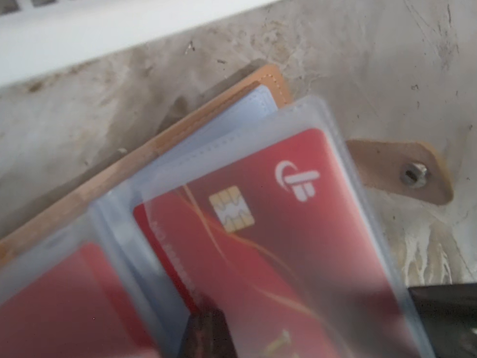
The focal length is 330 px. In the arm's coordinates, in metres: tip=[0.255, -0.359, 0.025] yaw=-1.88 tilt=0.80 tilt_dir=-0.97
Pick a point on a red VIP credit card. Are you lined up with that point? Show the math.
Red VIP credit card: at (274, 255)
Spot straight below the gripper: (188, 316)
Error right in the image ≈ 0.004 m
Error up in the image ≈ 0.022 m
Image right, in the arm's axes = (cos(yaw), sin(yaw)) = (cos(-1.88), sin(-1.88)) = (-0.304, -0.953)
Image up, in the arm's axes = (-sin(yaw), cos(yaw)) = (0.953, -0.304)
Move = error right * image right + error up * image up = 0.004 * (-0.304, -0.953) + 0.022 * (0.953, -0.304) = (0.020, -0.010) m
Goal = tip + move = (0.255, -0.359) + (0.020, -0.010) = (0.275, -0.369) m
Length of the move = sqrt(0.020^2 + (-0.010)^2) = 0.022 m
Lined up (within 0.02 m)? 0.022 >= 0.02, so no
